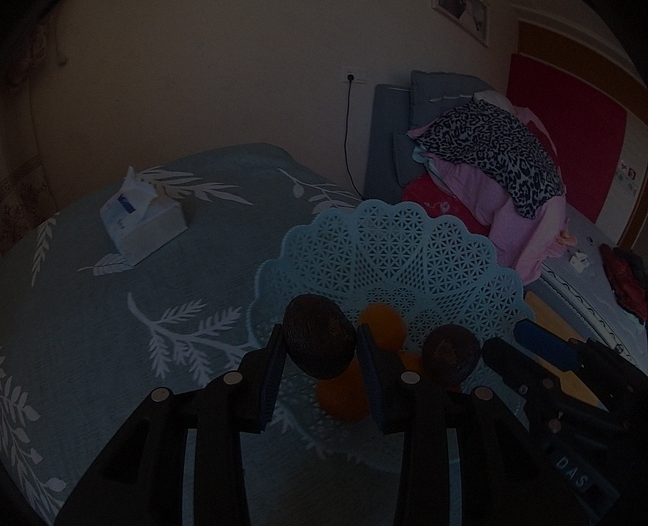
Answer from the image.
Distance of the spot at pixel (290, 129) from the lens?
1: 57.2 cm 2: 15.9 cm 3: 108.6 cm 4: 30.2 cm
3
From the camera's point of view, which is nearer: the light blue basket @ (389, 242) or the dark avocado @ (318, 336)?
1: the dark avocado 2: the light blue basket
1
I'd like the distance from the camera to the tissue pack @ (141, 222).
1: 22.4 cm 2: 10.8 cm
1
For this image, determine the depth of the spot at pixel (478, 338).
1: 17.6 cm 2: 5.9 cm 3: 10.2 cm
1
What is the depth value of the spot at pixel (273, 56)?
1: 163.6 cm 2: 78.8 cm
2
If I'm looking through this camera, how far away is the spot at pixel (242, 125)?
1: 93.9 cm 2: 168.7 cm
1
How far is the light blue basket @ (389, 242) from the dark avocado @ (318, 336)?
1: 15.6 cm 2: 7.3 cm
1
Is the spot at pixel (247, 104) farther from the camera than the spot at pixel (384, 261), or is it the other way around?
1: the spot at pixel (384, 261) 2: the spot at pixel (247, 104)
2
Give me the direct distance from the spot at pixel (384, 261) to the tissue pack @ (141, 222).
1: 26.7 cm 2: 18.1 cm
1
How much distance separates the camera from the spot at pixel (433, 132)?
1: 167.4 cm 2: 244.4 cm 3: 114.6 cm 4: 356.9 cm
3
